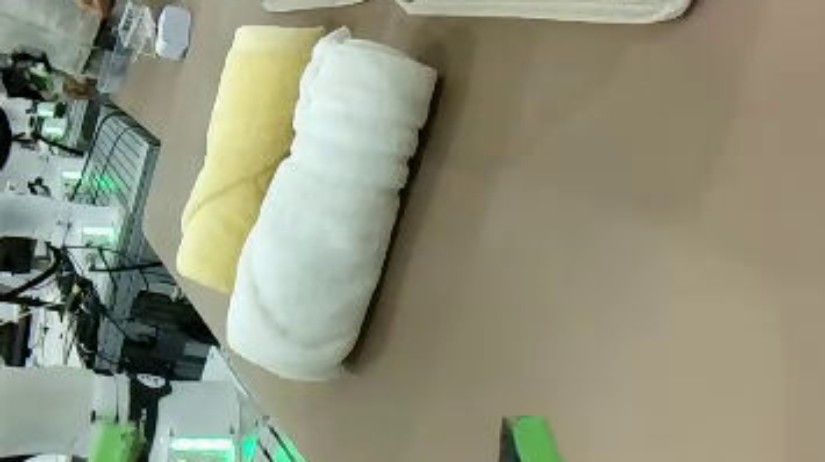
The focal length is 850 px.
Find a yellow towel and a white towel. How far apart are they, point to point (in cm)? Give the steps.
Yellow towel: pixel (249, 135), depth ≈ 64.8 cm
White towel: pixel (312, 263), depth ≈ 49.3 cm
Difference in the image plane ≈ 11.0 cm
Depth difference = 64.8 − 49.3 = 15.5 cm
Straight-line distance = √(difference in the image plane² + depth difference²) = √(11.0² + 15.5²) = 19.0 cm
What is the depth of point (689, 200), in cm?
31.9
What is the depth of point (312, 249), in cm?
49.3
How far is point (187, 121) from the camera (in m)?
1.066
